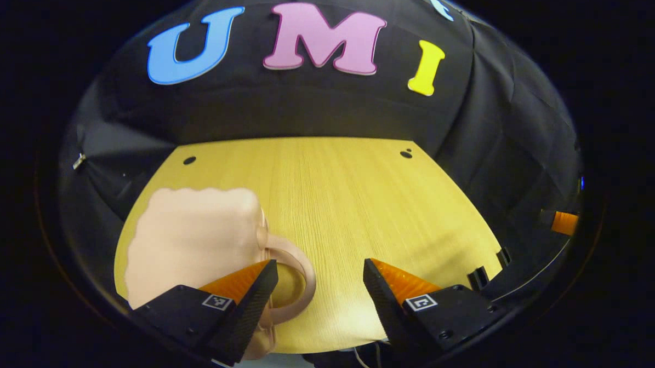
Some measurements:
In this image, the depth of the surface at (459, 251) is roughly 0.342 meters.
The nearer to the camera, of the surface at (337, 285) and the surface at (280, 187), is the surface at (337, 285).
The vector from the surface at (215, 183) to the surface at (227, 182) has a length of 0.038 meters.
